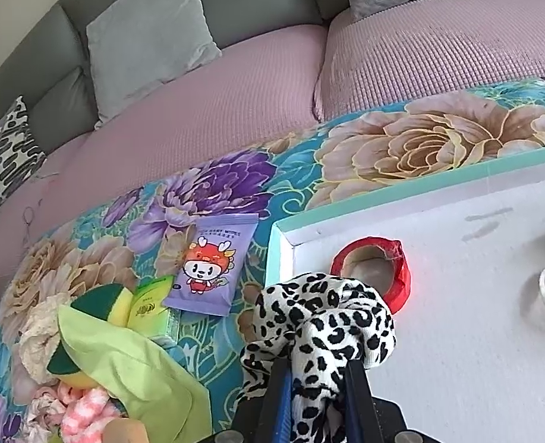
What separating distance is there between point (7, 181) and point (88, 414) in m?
1.18

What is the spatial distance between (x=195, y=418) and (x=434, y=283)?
190 mm

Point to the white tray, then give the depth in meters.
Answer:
(486, 377), 0.161 meters

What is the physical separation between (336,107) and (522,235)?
1.079ft

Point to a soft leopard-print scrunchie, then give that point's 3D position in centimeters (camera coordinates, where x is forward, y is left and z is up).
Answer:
(325,329), at (11.3, -1.7, -3.5)

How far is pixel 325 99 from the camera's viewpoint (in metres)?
0.51

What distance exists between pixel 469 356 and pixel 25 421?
16.17 inches

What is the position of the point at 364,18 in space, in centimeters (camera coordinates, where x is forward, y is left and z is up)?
(62.8, -16.6, 40.7)

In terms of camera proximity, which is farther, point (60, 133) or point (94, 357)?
point (60, 133)

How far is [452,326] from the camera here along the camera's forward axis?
0.625ft

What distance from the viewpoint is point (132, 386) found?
0.840 ft

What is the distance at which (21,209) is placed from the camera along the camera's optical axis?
35.30 inches

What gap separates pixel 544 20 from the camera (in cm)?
37.9

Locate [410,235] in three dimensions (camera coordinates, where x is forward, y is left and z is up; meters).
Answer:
(0.247, -0.097, -0.008)

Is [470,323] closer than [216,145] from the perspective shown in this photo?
Yes

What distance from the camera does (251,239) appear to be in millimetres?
323

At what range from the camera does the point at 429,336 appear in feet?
0.64

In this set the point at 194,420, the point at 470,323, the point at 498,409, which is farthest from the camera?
the point at 194,420

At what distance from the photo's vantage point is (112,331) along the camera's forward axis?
26.1 cm
